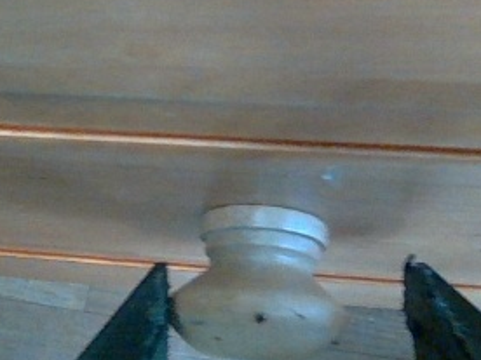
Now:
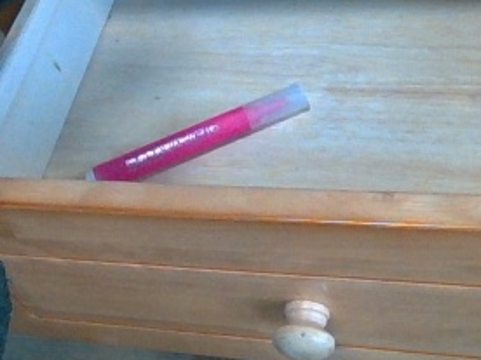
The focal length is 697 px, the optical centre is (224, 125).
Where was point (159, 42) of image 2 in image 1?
out of view
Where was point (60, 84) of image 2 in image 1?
out of view
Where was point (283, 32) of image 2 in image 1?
out of view
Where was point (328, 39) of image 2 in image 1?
out of view
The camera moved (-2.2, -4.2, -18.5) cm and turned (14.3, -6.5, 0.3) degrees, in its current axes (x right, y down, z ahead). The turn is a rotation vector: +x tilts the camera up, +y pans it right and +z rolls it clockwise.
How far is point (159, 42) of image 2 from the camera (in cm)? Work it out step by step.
Match in image 1: out of view, so can't triangulate
Estimated depth ≈ 45.7 cm
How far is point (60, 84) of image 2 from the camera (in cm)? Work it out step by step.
Match in image 1: out of view, so can't triangulate
Estimated depth ≈ 41.9 cm
